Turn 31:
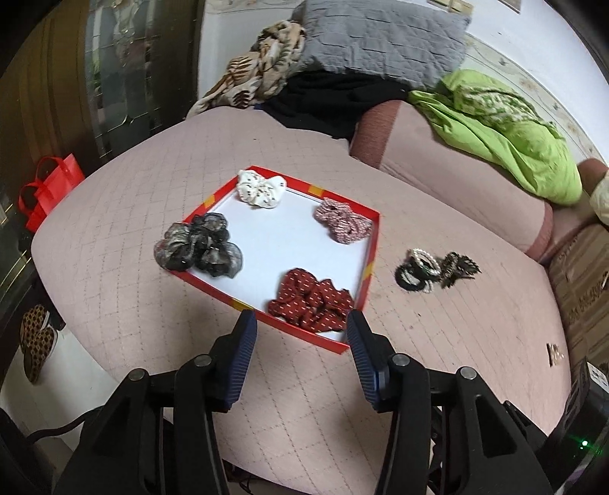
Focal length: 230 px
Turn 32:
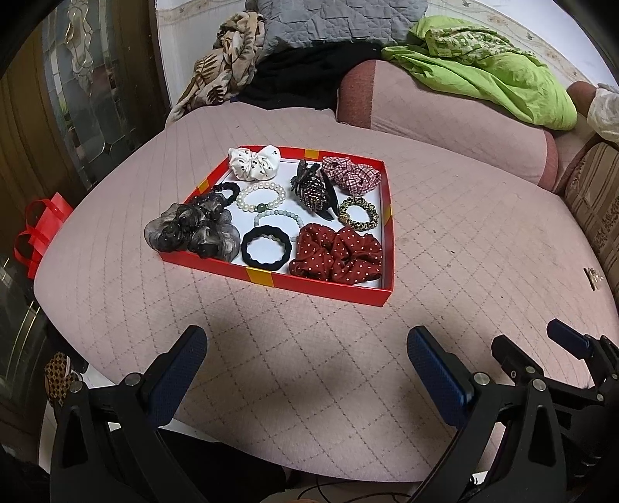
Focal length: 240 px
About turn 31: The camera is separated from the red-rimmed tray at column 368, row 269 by 324 mm.
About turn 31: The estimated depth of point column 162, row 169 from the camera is 427 mm.
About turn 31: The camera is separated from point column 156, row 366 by 199 mm.
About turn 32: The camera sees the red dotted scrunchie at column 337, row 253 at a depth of 242 mm.
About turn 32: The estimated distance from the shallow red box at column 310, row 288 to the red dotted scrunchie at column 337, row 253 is 46 mm.
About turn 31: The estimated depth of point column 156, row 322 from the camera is 229 mm.
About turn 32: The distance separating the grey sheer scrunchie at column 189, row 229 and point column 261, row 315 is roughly 110 mm.
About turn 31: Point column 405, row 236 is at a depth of 426 mm.
